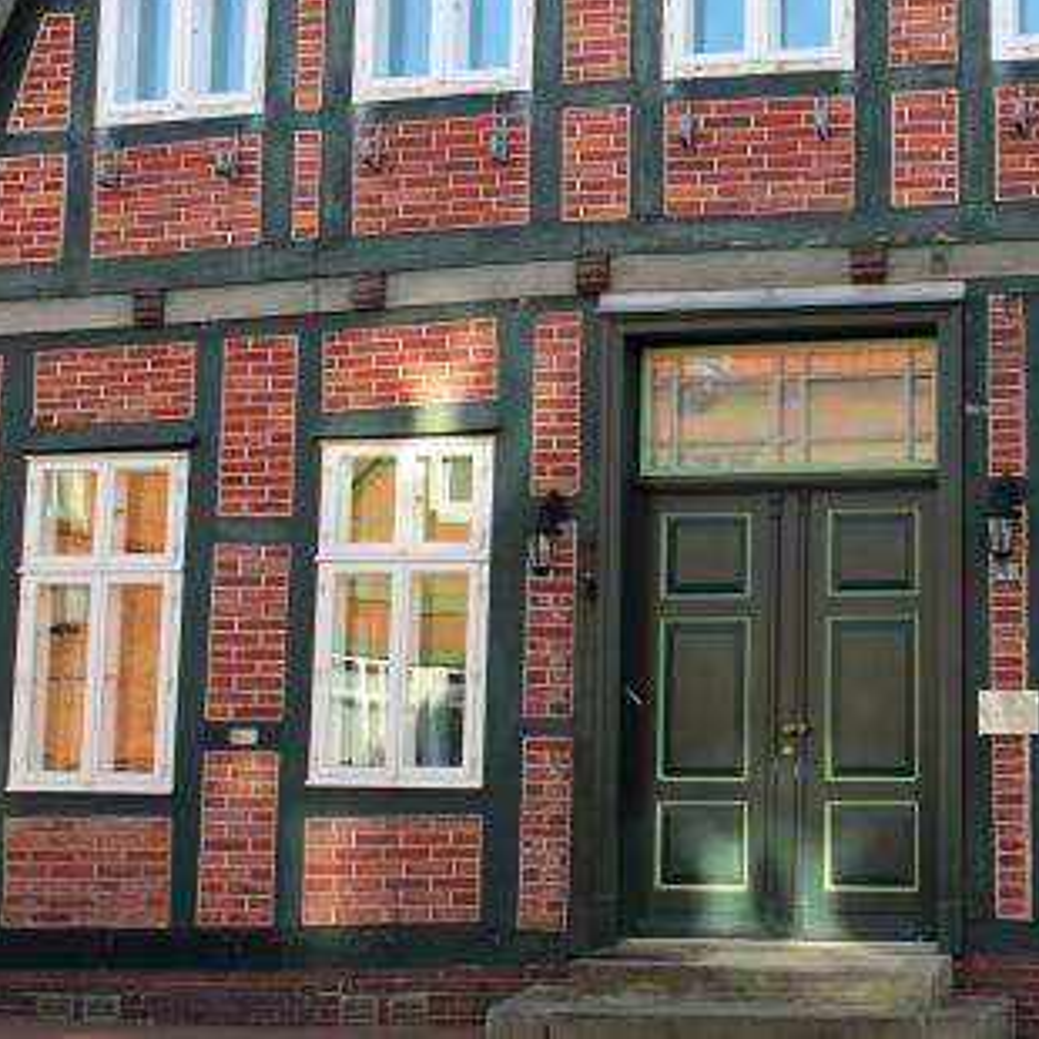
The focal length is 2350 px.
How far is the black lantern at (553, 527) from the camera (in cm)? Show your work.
Opposite edges: (561, 490), (534, 575)
Real span: about 42.4 cm
Apparent span = sqrt((561 - 534)^2 + (575 - 490)^2) = 89 px
Distance from the camera = focal length * real span / apparent span = 2350 * 42.4 / 89 = 1119.6 cm
